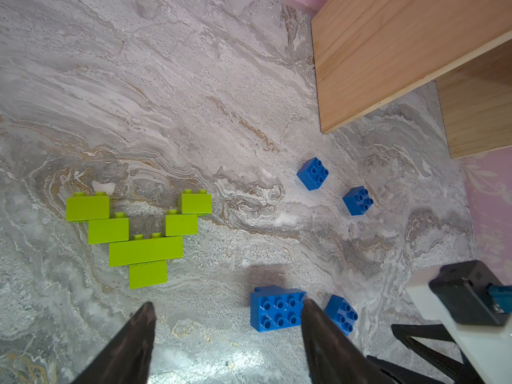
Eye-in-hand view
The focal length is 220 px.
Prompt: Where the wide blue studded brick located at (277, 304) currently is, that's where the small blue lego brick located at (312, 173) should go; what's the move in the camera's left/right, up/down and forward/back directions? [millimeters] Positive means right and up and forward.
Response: (-64, -135, -71)

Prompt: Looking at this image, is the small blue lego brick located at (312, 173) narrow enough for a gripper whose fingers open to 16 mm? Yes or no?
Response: no

